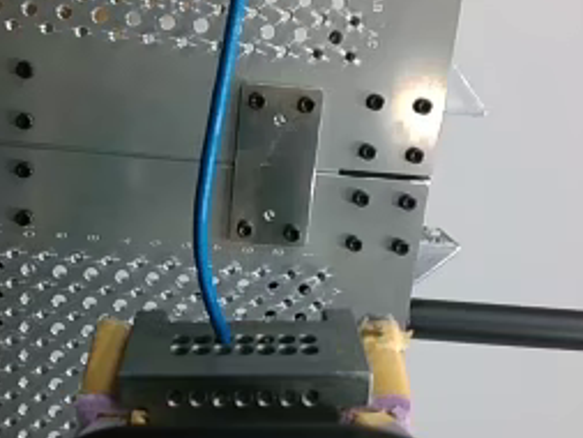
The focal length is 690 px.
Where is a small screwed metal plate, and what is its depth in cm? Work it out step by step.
Location: (277, 167)
Endpoints: (269, 242), (281, 85)
Size in the image = sqrt((281 - 269)**2 + (242 - 85)**2) = 157 px
Actual size ~ 9.7 cm
Distance = focal length * actual size / size in the image = 690 * 9.7 / 157 = 42.6 cm
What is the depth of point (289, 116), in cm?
42.3
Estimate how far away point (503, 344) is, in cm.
50.6
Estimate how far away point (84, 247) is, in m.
0.44
